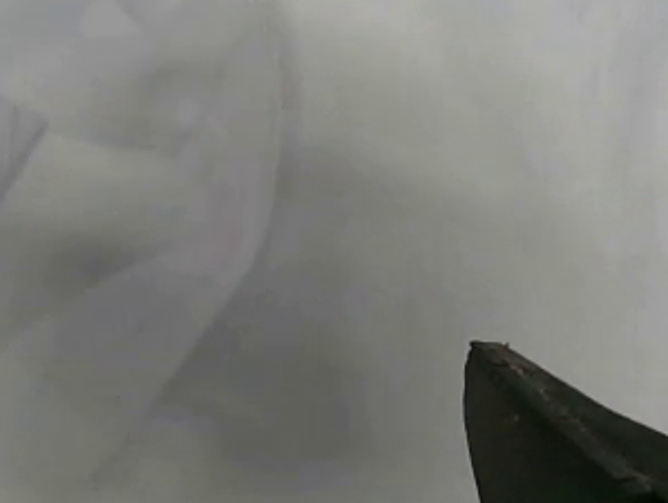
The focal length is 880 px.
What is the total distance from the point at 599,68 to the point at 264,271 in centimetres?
9.2

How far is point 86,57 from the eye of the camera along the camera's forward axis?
203mm

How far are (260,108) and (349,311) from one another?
0.183 feet

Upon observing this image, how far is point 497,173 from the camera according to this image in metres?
0.214

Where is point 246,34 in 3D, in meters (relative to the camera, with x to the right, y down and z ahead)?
(-0.020, -0.050, 0.203)

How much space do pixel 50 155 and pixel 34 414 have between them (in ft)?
0.234

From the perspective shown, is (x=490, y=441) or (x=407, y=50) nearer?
(x=490, y=441)

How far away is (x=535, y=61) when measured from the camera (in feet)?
0.678

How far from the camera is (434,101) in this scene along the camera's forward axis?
0.209 metres

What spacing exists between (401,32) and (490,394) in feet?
0.325

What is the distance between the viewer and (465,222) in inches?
8.56

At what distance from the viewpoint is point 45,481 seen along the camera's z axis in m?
0.235

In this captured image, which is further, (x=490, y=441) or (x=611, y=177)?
(x=611, y=177)

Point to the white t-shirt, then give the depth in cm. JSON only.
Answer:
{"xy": [106, 97], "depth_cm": 20.6}

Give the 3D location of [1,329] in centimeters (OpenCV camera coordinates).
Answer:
(-8.7, 2.0, 22.2)

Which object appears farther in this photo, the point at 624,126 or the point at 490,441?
the point at 624,126

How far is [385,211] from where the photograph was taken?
0.709 ft

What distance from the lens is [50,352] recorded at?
8.82 inches
